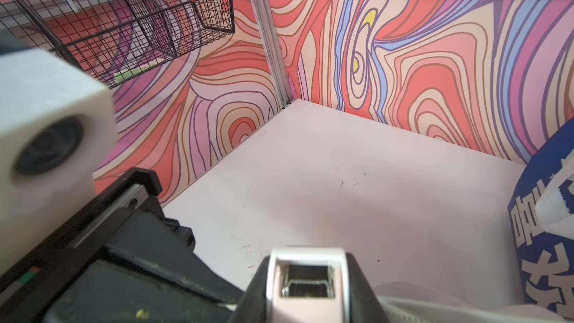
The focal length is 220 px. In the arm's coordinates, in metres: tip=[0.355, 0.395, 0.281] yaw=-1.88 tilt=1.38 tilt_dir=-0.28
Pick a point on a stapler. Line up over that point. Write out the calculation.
Stapler: pixel (307, 317)
Spot straight below the gripper: (311, 267)
Gap right in the picture ≈ 0.000 m
Gap up in the picture ≈ -0.019 m
Picture right, in the arm's axes = (cos(yaw), sin(yaw)) = (cos(-1.88), sin(-1.88)) = (-0.304, -0.953)
Picture up, in the arm's axes = (-sin(yaw), cos(yaw)) = (0.953, -0.304)
Move = gap right × picture right + gap up × picture up = 0.000 × (-0.304, -0.953) + (-0.019) × (0.953, -0.304) = (-0.018, 0.006) m
Target = tip + move = (0.355, 0.395) + (-0.018, 0.006) = (0.337, 0.401) m
Distance to move = √((-0.018)² + 0.006²) = 0.019 m
Lined up already (within 0.02 m)? 0.019 < 0.02, so yes
